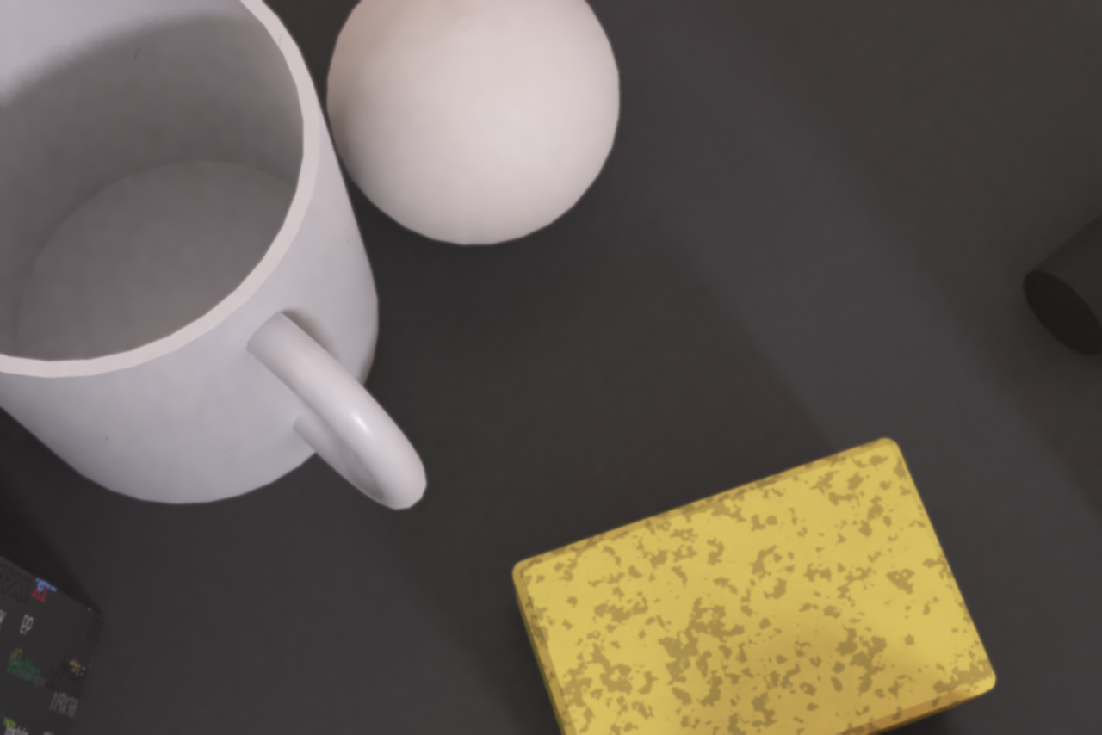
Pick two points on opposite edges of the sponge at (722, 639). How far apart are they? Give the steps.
Real size ≈ 8.5 cm
Opposite edges: (549, 699), (947, 563)
Apparent size = √((947 − 549)² + (699 − 563)²) = 421 px
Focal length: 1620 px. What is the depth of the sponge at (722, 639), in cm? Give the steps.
Distance from the camera = focal length × real size / apparent size = 1620 × 8.5 / 421 = 32.7 cm
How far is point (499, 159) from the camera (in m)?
0.344
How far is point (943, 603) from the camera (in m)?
0.328
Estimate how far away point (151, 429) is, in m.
0.319
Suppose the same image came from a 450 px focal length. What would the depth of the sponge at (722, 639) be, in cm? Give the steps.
Distance from the camera = focal length × real size / apparent size = 450 × 8.5 / 421 = 9.1 cm
